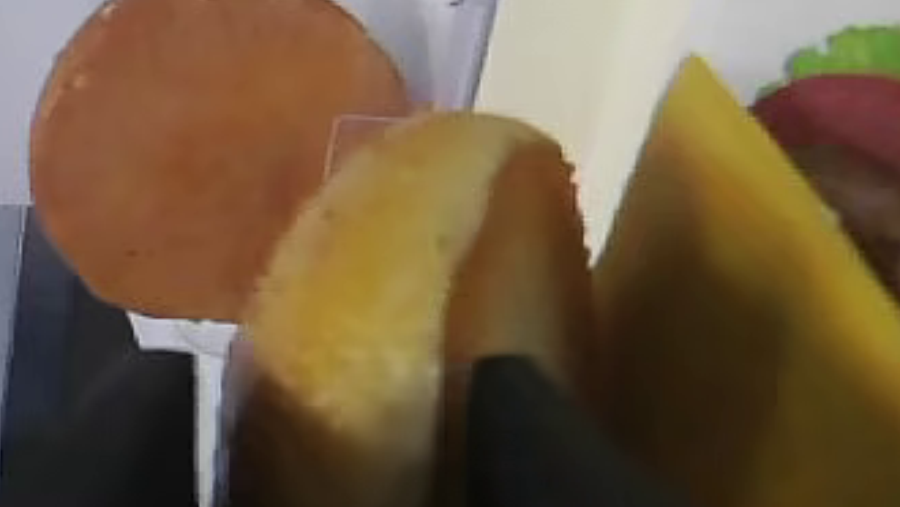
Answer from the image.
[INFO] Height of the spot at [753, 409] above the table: 4.4 cm
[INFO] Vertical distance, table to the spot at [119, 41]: 7.9 cm
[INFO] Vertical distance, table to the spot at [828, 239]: 4.5 cm
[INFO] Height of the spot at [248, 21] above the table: 5.0 cm
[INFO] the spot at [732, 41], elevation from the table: 0.0 cm
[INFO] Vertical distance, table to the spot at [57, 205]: 8.7 cm
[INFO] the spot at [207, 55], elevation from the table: 5.9 cm
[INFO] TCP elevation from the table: 9.8 cm
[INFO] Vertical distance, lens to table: 14.7 cm
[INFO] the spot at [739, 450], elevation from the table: 4.4 cm
